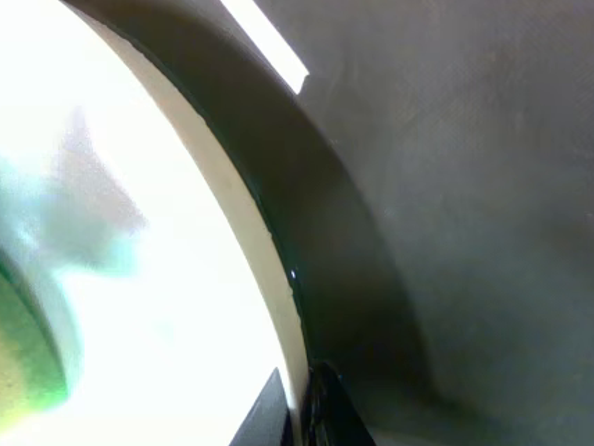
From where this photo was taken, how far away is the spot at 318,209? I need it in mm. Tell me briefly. Approximately 89 millimeters.
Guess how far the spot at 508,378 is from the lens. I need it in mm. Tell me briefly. It's roughly 78 millimeters from the lens.
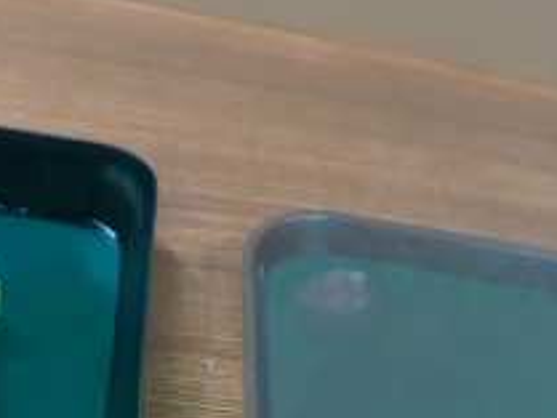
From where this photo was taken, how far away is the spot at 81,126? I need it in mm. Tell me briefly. Approximately 451 millimeters.
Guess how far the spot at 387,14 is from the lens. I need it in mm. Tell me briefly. It's roughly 606 millimeters from the lens.
